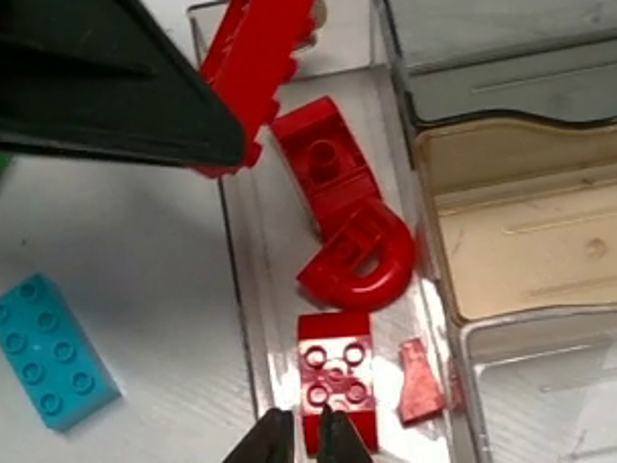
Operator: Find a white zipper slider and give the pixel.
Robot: No white zipper slider visible
